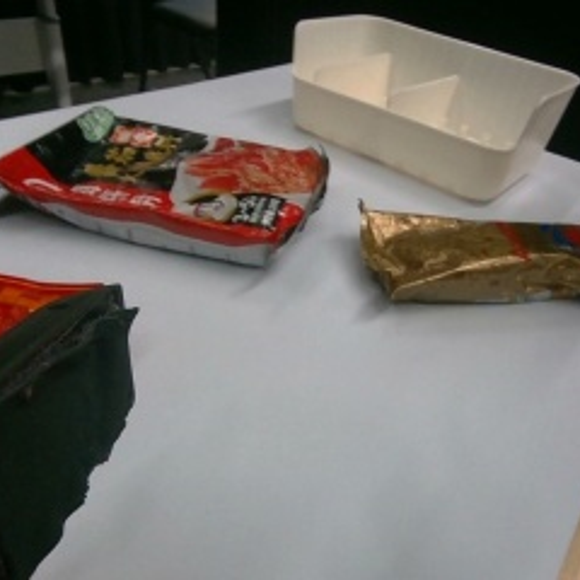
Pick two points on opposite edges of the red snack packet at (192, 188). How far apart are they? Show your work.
Actual size: about 19.2 cm
Opposite edges: (6, 156), (313, 210)
Apparent size = sqrt((313 - 6)^2 + (210 - 156)^2) = 312 px
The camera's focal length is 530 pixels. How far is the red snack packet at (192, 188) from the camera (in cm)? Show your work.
Distance = focal length * actual size / apparent size = 530 * 19.2 / 312 = 32.6 cm
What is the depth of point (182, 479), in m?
0.203
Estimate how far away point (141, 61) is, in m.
2.390
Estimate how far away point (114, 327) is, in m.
0.081
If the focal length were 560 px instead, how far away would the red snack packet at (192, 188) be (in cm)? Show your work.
Distance = focal length * actual size / apparent size = 560 * 19.2 / 312 = 34.5 cm
